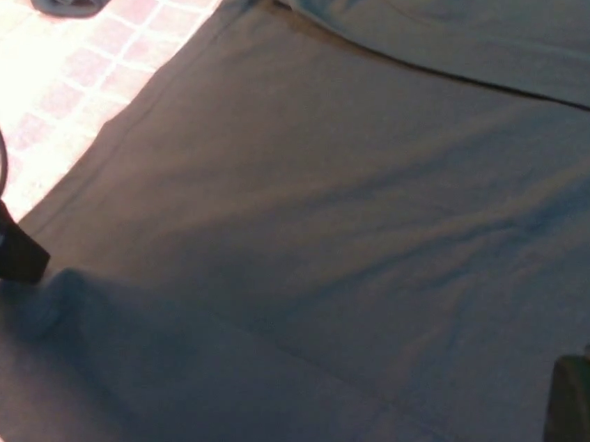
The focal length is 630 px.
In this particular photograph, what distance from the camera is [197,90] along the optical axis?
22.57 inches

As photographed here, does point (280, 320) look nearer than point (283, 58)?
Yes

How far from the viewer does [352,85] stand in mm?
542

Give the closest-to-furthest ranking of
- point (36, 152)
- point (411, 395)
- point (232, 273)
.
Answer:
point (411, 395) → point (232, 273) → point (36, 152)

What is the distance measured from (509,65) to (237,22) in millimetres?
261

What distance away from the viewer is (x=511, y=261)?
15.80 inches

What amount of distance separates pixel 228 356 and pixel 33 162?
26.4 centimetres

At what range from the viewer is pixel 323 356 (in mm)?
388

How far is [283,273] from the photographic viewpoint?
1.415 feet

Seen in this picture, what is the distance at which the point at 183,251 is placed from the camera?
46.5 centimetres

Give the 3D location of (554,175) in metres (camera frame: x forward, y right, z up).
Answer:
(0.433, 0.183, 0.032)

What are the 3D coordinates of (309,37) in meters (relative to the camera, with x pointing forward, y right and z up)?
(0.590, 0.014, 0.169)

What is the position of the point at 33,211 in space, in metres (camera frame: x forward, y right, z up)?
(0.523, -0.203, 0.007)

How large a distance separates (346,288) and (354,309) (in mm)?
17

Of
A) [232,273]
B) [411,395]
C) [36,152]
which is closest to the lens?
[411,395]

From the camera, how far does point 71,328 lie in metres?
0.449

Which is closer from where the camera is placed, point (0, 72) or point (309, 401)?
point (309, 401)

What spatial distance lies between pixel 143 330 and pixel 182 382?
0.050 m

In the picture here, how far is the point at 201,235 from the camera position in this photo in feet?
1.540

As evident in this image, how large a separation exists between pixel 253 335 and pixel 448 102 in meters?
0.247

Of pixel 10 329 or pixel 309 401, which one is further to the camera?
pixel 10 329

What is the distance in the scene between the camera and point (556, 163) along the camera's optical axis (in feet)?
1.446

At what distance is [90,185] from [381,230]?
24.4 centimetres
